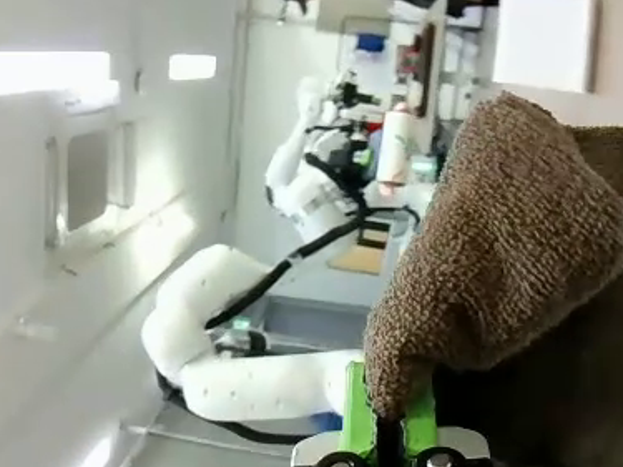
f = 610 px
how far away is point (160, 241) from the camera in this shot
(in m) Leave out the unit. 4.338
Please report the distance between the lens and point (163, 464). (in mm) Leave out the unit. 3836
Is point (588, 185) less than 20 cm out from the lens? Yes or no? Yes
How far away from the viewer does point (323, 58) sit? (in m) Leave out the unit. 6.119
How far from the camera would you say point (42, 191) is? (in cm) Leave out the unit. 269.5
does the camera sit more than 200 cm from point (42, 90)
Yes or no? Yes
